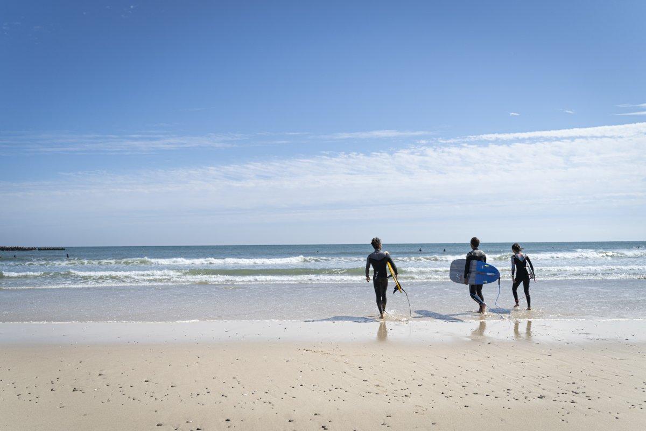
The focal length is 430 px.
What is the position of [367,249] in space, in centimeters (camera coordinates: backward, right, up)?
(-6531, 680, -523)

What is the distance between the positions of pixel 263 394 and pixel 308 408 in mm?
616

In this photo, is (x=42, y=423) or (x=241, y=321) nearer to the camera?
(x=42, y=423)

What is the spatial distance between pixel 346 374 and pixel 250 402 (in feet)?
4.46

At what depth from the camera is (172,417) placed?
4004mm

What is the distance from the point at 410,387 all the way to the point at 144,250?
3057 inches

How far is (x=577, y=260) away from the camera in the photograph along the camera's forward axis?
35.3 metres

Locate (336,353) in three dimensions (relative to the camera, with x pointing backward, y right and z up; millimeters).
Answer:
(-6285, 194, -2034)

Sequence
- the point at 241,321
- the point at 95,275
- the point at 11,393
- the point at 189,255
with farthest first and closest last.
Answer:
the point at 189,255 → the point at 95,275 → the point at 241,321 → the point at 11,393

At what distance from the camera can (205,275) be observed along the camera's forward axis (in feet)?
72.1

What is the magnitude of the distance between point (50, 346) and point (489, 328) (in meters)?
7.80

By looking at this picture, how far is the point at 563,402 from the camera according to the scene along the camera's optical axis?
4254mm

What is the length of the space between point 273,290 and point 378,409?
1150cm

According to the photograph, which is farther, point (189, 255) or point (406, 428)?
point (189, 255)

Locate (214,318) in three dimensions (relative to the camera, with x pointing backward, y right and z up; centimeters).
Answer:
(-985, -250, -237)

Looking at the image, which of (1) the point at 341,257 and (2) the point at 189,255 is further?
(2) the point at 189,255

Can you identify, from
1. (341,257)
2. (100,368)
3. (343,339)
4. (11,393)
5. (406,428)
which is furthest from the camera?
(341,257)

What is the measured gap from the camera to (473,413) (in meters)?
4.02

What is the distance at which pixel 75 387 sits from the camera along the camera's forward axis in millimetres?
4914

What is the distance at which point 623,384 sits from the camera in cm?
478

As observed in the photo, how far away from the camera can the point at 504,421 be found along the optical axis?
3.86m

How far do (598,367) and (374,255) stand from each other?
16.5ft

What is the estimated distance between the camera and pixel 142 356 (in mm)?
6254
